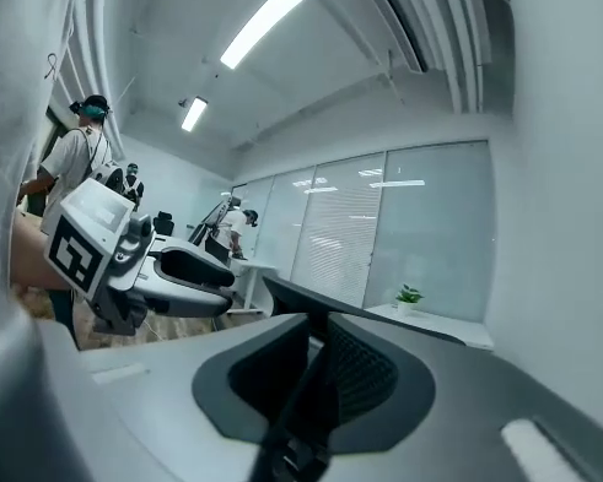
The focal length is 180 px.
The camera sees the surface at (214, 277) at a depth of 24cm.
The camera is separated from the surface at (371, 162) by 216cm.
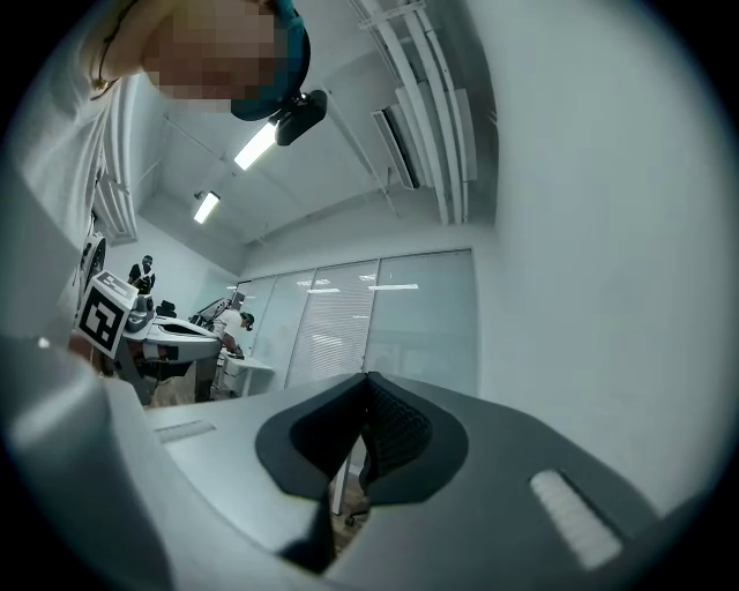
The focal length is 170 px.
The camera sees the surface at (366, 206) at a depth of 307cm.
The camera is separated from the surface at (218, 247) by 394cm.
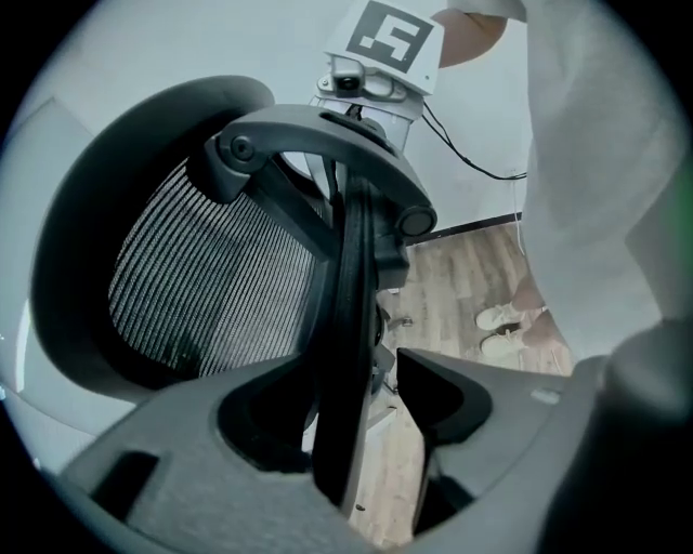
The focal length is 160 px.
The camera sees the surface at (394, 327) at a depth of 103cm.
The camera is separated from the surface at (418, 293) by 105cm.
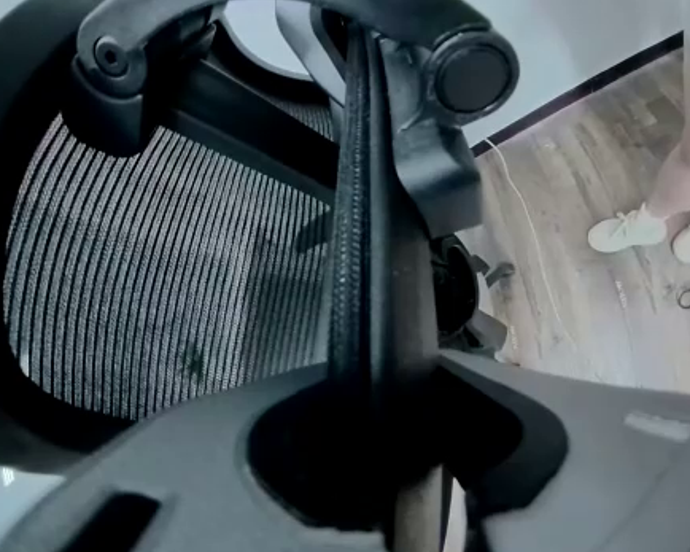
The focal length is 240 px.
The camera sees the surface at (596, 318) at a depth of 60cm.
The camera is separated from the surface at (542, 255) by 80cm.
